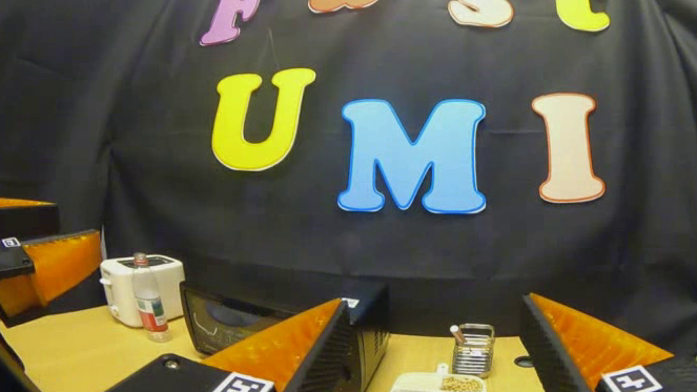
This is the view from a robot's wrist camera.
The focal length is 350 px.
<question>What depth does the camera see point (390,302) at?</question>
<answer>741 millimetres.</answer>
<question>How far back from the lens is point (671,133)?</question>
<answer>527 millimetres.</answer>
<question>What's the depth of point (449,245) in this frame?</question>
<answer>707 millimetres.</answer>
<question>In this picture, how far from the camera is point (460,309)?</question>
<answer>692 millimetres.</answer>
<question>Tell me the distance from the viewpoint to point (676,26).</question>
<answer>490 millimetres.</answer>
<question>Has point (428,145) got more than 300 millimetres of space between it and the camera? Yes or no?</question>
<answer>Yes.</answer>
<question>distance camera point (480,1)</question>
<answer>727 millimetres.</answer>
